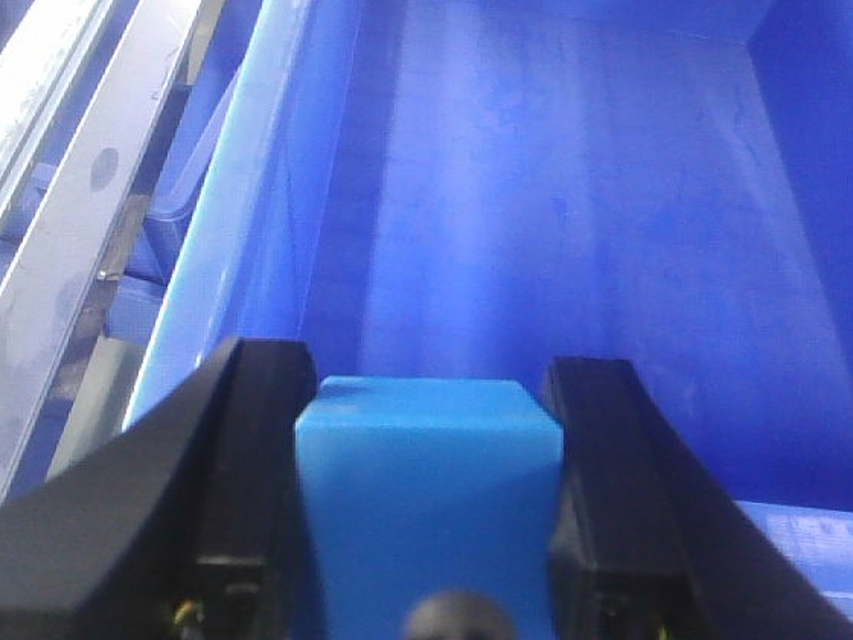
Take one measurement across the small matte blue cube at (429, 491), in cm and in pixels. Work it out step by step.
True size ≈ 2.9 cm
Edge pixels: (429, 380), (429, 595)
Apparent size = 595 - 380 = 215 px
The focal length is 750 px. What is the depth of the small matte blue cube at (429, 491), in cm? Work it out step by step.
Depth = focal length * true size / apparent size = 750 * 2.9 / 215 = 10.1 cm
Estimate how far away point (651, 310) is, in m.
0.433
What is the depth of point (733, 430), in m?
0.393
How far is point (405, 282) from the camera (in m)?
0.423
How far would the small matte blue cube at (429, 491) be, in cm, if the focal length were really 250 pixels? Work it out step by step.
Depth = focal length * true size / apparent size = 250 * 2.9 / 215 = 3.4 cm
